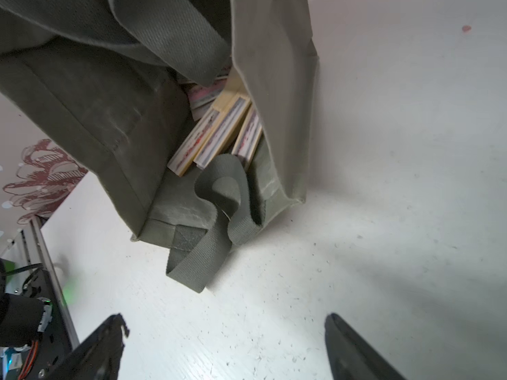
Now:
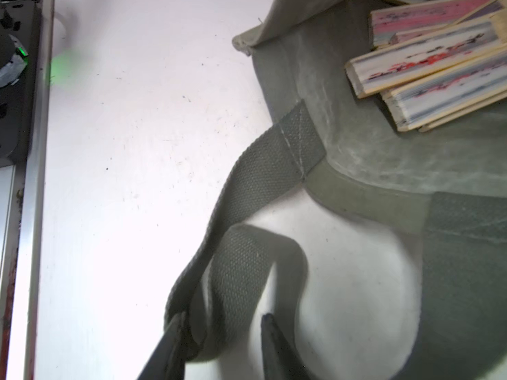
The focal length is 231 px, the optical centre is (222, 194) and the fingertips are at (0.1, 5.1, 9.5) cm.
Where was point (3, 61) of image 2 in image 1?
[41, 313]
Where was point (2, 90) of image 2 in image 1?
[47, 328]
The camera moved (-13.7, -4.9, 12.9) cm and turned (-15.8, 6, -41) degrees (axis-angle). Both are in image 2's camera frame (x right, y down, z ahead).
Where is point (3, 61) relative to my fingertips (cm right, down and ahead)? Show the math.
Match in image 1: (41, 313)
Lens distortion: small, but non-square pixels can throw off triangulation
Depth ≈ 19.4 cm
Right of the camera ≈ -18.4 cm
Down from the camera ≈ -10.5 cm
From the fingertips = (right, down, depth) − fingertips = (-18.4, -10.5, 19.4) − (0.1, 5.1, 9.5) = (-18.5, -15.6, 9.9) cm
Between the fingers? no
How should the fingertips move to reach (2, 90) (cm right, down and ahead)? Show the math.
Match in image 1: (47, 328)
Lens distortion: small, but non-square pixels can throw off triangulation
Depth ≈ 19.6 cm
Right of the camera ≈ -18.7 cm
Down from the camera ≈ -8.2 cm
From the fingertips = (right, down, depth) − fingertips = (-18.7, -8.2, 19.6) − (0.1, 5.1, 9.5) = (-18.8, -13.3, 10.1) cm
Between the fingers? no
